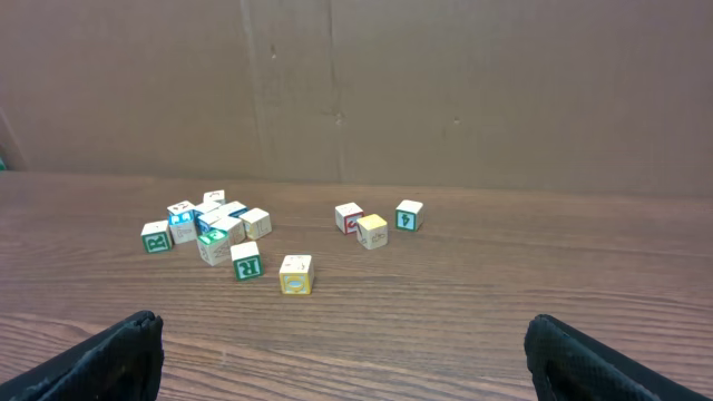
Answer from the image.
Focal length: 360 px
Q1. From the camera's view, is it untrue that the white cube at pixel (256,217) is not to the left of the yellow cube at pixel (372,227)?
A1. yes

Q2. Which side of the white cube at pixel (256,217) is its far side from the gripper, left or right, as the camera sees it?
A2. left

